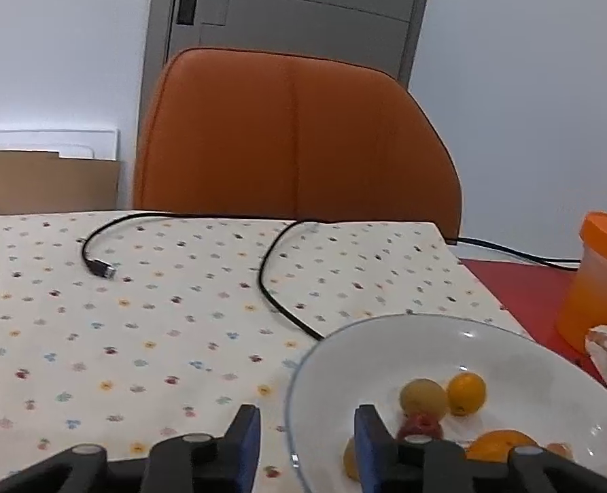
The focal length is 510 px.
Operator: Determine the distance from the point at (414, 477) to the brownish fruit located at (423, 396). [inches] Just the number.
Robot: 6.9
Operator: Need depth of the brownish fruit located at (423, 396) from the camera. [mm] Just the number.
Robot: 259
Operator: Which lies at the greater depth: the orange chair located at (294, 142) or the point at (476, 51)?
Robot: point at (476, 51)
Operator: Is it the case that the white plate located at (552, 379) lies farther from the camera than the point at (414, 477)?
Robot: yes
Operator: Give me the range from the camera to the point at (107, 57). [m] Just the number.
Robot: 1.468
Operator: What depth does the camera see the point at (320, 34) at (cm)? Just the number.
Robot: 159.4
